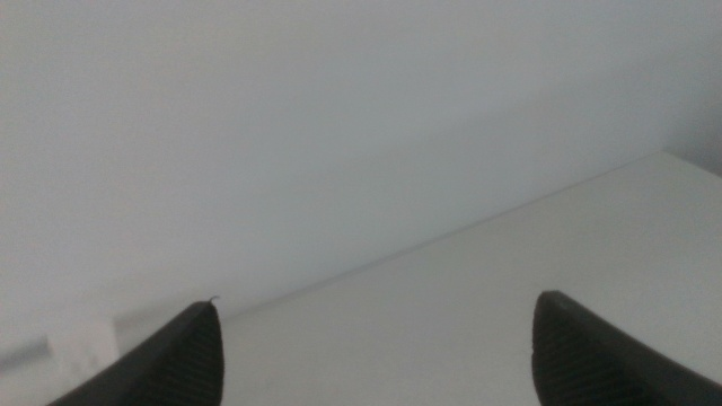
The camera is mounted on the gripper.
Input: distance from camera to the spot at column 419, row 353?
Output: Looks like 0.581 meters.
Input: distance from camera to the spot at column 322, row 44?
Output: Looks like 0.524 meters.
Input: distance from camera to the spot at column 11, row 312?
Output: Looks like 0.529 meters.
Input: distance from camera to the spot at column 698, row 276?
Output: Looks like 0.617 meters.
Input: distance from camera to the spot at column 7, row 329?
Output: Looks like 0.536 meters.
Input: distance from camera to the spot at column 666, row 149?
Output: Looks like 0.860 meters.
